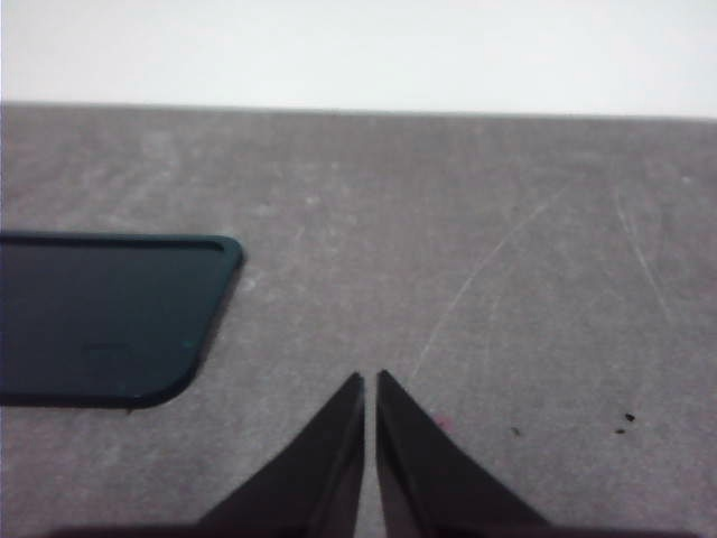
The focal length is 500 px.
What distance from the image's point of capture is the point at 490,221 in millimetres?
433

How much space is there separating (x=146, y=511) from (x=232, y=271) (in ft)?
0.57

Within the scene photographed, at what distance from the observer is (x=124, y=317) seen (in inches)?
12.32

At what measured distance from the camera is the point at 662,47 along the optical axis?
2.024 feet

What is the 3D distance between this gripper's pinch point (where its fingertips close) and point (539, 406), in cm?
17.3

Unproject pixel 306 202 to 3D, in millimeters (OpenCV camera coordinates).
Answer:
(-55, -59, 457)

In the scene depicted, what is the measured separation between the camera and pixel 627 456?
241 mm

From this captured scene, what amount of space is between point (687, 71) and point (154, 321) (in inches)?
26.70

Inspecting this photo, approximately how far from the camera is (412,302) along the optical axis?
33.7 cm

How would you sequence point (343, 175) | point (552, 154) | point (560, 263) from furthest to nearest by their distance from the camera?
point (552, 154) > point (343, 175) > point (560, 263)

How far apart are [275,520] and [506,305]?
28.9 cm

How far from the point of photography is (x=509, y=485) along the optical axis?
8.92 inches

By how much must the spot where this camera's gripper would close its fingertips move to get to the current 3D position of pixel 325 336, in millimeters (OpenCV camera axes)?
(-27, 12, 183)

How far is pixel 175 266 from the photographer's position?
1.189ft

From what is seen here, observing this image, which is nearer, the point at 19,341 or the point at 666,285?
the point at 19,341

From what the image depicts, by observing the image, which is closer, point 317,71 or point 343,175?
point 343,175

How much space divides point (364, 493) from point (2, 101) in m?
0.73

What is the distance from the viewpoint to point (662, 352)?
11.90 inches

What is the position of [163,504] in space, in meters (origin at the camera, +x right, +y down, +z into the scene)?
(-0.087, 0.101, 0.216)

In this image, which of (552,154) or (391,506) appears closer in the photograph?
(391,506)

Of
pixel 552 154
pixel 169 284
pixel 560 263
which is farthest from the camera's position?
pixel 552 154

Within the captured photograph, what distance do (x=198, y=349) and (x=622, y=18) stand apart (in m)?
0.61

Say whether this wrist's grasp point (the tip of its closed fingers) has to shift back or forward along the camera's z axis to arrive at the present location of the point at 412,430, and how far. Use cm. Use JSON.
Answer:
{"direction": "back", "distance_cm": 3.2}

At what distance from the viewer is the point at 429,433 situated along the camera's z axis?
0.09m

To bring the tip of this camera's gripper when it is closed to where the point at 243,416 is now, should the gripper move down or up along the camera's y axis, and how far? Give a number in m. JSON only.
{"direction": "down", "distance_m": 0.046}

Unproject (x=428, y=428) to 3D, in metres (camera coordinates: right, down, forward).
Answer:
(0.011, 0.029, 0.092)

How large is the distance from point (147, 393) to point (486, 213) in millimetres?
307
